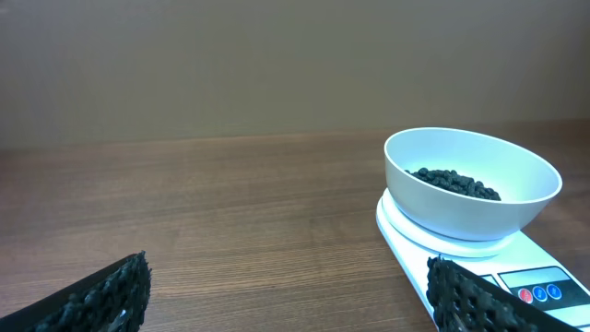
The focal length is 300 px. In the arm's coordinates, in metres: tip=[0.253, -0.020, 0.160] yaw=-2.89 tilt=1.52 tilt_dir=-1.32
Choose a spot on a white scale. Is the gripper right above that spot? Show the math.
White scale: pixel (511, 262)
Where the gripper would land: below the picture
Gap right in the picture ≈ 0.215 m
Gap up in the picture ≈ 0.146 m
Picture right, in the arm's axes = (cos(yaw), sin(yaw)) = (cos(-2.89), sin(-2.89)) = (-0.969, -0.249)
Picture up, in the arm's axes = (-sin(yaw), cos(yaw)) = (0.249, -0.969)
Move = gap right · picture right + gap up · picture up = 0.215 · (-0.969, -0.249) + 0.146 · (0.249, -0.969) = (-0.172, -0.195) m
Target = tip + move = (0.253, -0.020) + (-0.172, -0.195) = (0.081, -0.215) m
Distance to move = √((-0.172)² + (-0.195)²) = 0.260 m
Lined up (within 0.02 m)? 0.260 ≥ 0.02, so no
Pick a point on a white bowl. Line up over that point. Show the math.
White bowl: pixel (489, 160)
Where the gripper would land: below the picture
Gap right in the picture ≈ 0.242 m
Gap up in the picture ≈ 0.262 m
Picture right, in the arm's axes = (cos(yaw), sin(yaw)) = (cos(-2.89), sin(-2.89)) = (-0.969, -0.249)
Picture up, in the arm's axes = (-sin(yaw), cos(yaw)) = (0.249, -0.969)
Move = gap right · picture right + gap up · picture up = 0.242 · (-0.969, -0.249) + 0.262 · (0.249, -0.969) = (-0.169, -0.314) m
Target = tip + move = (0.253, -0.020) + (-0.169, -0.314) = (0.084, -0.334) m
Distance to move = √((-0.169)² + (-0.314)²) = 0.357 m
Lined up already (within 0.02 m)? 0.357 ≥ 0.02, so no
